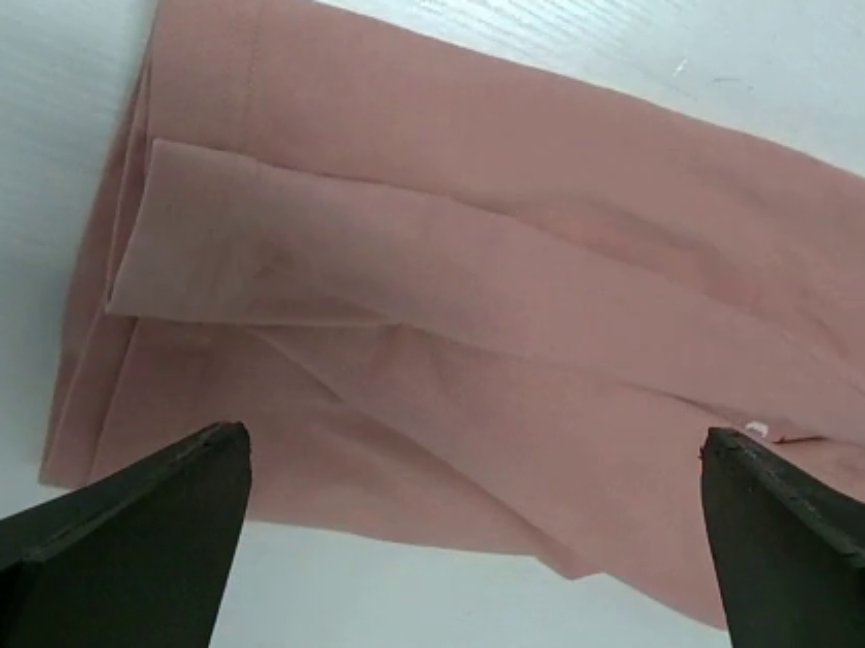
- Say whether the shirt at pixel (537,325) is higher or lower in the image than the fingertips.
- In the image, the shirt at pixel (537,325) appears higher than the fingertips.
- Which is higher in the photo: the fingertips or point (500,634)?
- The fingertips are higher in the photo.
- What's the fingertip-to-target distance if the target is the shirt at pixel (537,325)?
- Something like 14.6 cm.
